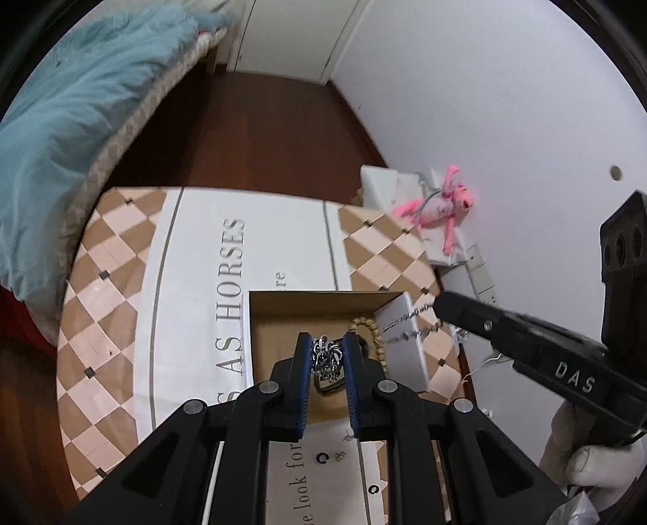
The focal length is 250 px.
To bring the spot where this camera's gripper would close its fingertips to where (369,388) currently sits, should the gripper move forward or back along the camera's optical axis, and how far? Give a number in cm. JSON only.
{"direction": "back", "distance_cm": 4.9}

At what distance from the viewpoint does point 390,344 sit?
0.957 feet

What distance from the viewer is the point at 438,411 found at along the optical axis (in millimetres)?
69

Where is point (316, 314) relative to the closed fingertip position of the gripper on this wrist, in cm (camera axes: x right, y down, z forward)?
(-1.0, 1.2, 16.0)

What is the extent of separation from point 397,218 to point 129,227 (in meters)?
0.447

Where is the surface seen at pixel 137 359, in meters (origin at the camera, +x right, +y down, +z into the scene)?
(-0.200, 0.090, 0.197)

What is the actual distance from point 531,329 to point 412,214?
849 millimetres

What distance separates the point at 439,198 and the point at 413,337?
0.739 meters

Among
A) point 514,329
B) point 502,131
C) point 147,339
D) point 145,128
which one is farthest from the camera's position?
point 145,128

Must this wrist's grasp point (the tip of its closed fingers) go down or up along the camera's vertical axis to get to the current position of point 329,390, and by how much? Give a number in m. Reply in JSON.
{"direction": "down", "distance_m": 0.093}

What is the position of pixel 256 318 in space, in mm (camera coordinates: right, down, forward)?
(-78, 49, 269)

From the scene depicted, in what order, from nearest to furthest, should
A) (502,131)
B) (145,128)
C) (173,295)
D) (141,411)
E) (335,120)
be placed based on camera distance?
(141,411)
(173,295)
(502,131)
(145,128)
(335,120)

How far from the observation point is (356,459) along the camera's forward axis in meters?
0.230

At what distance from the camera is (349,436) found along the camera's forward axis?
9.55 inches

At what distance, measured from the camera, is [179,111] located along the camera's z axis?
1029 millimetres

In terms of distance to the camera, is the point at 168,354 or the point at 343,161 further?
the point at 343,161

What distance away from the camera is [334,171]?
47.04 inches

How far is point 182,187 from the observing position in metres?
0.831

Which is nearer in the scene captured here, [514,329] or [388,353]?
[514,329]

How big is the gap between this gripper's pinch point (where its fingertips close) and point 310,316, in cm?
16.5

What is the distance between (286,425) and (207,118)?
4.960ft

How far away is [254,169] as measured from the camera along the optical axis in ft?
3.298

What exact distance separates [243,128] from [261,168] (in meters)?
0.362

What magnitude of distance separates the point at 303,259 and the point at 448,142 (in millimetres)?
913

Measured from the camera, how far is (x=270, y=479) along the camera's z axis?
190mm

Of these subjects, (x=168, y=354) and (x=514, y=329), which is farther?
(x=168, y=354)

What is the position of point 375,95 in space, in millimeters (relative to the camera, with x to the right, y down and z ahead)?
(315, -1138, 1253)
